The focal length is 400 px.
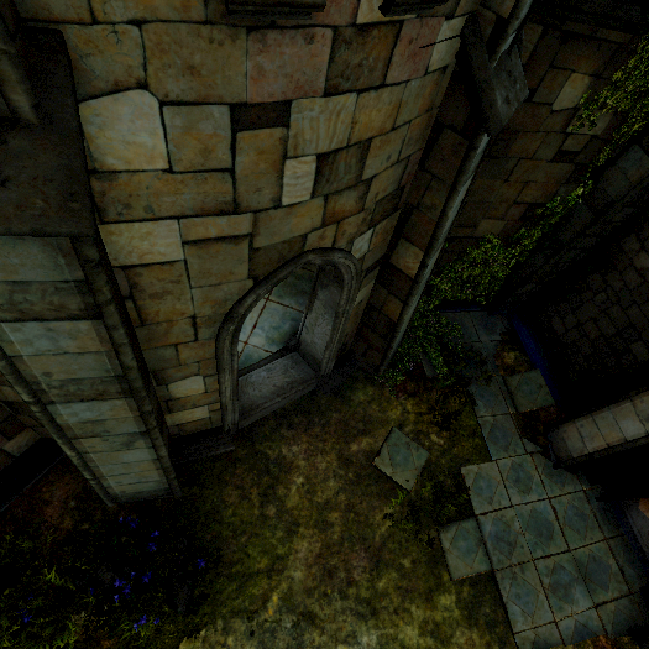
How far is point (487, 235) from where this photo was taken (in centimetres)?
725

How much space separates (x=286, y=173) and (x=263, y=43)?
3.12 ft

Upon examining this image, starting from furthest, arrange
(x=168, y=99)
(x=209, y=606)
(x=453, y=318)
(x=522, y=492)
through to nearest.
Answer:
(x=453, y=318) → (x=522, y=492) → (x=209, y=606) → (x=168, y=99)

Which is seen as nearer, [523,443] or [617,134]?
[617,134]

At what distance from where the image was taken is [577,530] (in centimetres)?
713

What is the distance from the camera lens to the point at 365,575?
21.0ft

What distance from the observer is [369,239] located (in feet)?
15.5

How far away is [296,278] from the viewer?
8.81 meters

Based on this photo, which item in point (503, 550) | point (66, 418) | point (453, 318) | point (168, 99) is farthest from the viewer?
point (453, 318)

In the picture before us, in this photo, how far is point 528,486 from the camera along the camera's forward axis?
7.36 metres

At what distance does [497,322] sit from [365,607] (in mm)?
6236

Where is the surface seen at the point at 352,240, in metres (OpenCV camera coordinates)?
(0.33, -0.96, 4.39)

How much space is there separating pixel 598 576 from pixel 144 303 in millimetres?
8347

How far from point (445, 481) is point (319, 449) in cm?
233

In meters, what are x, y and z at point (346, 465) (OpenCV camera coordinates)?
(0.41, 2.48, 7.19)

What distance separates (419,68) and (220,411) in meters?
5.18

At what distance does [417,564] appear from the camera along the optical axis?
6.57 m

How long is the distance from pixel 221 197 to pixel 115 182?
0.70 metres

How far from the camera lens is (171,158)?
8.47ft

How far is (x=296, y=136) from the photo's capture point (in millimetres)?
2801

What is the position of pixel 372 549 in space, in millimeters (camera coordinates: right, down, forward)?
(791, 3594, 6590)

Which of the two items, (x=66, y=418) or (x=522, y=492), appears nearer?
(x=66, y=418)

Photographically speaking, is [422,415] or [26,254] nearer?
[26,254]
